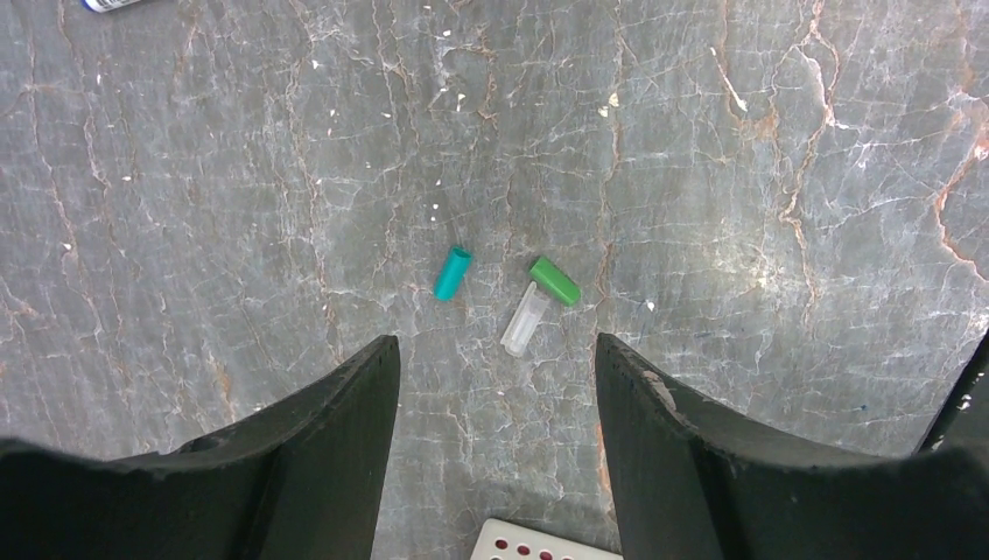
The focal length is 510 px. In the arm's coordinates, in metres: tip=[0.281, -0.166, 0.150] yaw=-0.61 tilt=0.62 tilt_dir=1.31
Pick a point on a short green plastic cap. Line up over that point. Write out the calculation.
Short green plastic cap: pixel (555, 280)
Where the gripper would land: (557, 241)
Offset right in the image ≈ 0.000 m
Offset up in the image ≈ -0.019 m
Image right, in the arm's axes = (cos(yaw), sin(yaw)) = (cos(-0.61), sin(-0.61)) = (0.820, -0.573)
Image up, in the arm's axes = (-sin(yaw), cos(yaw)) = (0.573, 0.820)
Move = offset right × image right + offset up × image up = 0.000 × (0.820, -0.573) + (-0.019) × (0.573, 0.820) = (-0.011, -0.016) m
Goal = tip + move = (0.281, -0.166) + (-0.011, -0.016) = (0.270, -0.182) m
Distance to move = √((-0.011)² + (-0.016)²) = 0.019 m
Lined up before moving (within 0.02 m)? 0.019 < 0.02, so yes
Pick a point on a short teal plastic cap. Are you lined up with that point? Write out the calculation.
Short teal plastic cap: pixel (451, 274)
Where the gripper would land: (557, 241)
Offset right in the image ≈ -0.058 m
Offset up in the image ≈ -0.018 m
Image right, in the arm's axes = (cos(yaw), sin(yaw)) = (cos(-0.61), sin(-0.61)) = (0.820, -0.573)
Image up, in the arm's axes = (-sin(yaw), cos(yaw)) = (0.573, 0.820)
Move = offset right × image right + offset up × image up = -0.058 × (0.820, -0.573) + (-0.018) × (0.573, 0.820) = (-0.058, 0.018) m
Goal = tip + move = (0.281, -0.166) + (-0.058, 0.018) = (0.223, -0.148) m
Distance to move = √((-0.058)² + 0.018²) = 0.061 m
Lined up (within 0.02 m)? 0.061 ≥ 0.02, so no
